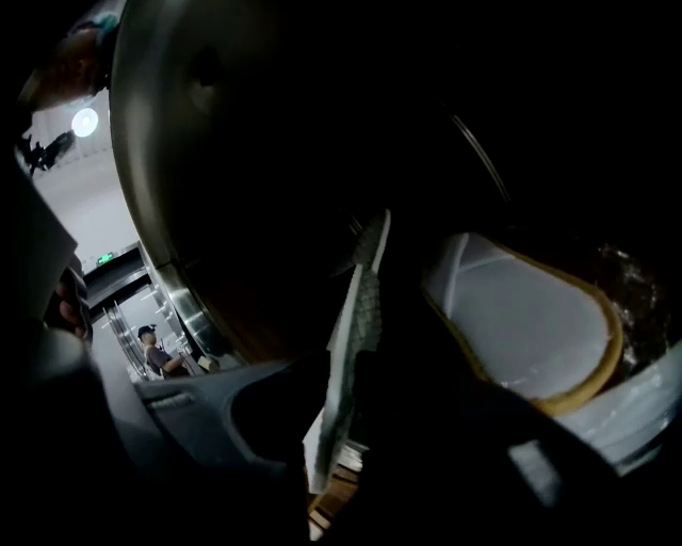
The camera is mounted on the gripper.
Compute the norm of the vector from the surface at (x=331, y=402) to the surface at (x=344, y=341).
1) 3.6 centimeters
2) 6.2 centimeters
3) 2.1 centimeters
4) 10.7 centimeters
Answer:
1) 3.6 centimeters
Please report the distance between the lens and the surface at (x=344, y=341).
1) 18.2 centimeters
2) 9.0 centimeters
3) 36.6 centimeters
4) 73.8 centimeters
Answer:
2) 9.0 centimeters
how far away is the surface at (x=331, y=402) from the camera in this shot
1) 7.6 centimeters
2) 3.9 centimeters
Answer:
1) 7.6 centimeters
